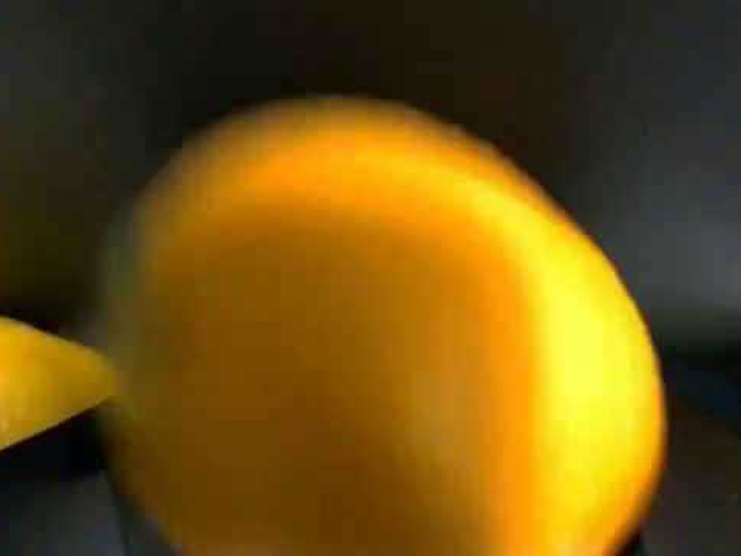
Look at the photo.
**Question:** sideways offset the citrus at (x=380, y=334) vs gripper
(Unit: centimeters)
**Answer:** left 1.0 centimeters

